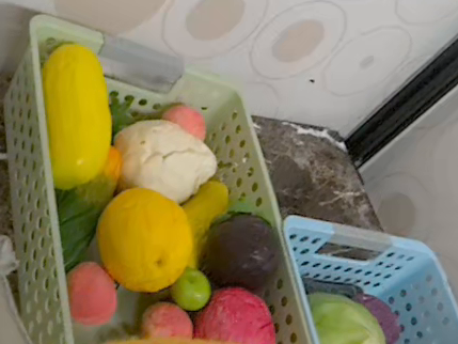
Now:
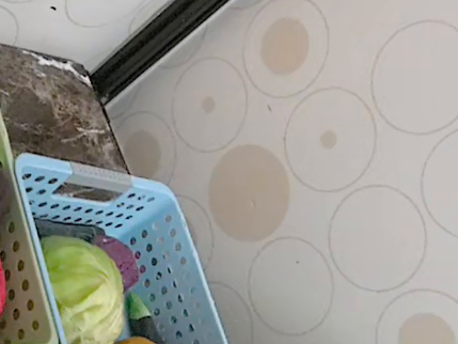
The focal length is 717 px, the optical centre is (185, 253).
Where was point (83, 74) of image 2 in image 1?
[338, 140]
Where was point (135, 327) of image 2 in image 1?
out of view
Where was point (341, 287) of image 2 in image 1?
out of view
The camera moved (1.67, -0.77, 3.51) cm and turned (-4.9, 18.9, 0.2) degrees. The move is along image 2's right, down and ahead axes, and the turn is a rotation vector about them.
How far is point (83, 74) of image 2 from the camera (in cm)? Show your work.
Match in image 1: (338, 140)
Lens distortion: small, but non-square pixels can throw off triangulation
Estimated depth ≈ 84.8 cm
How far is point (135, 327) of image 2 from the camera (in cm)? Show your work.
Match in image 1: out of view, so can't triangulate
Estimated depth ≈ 69.6 cm
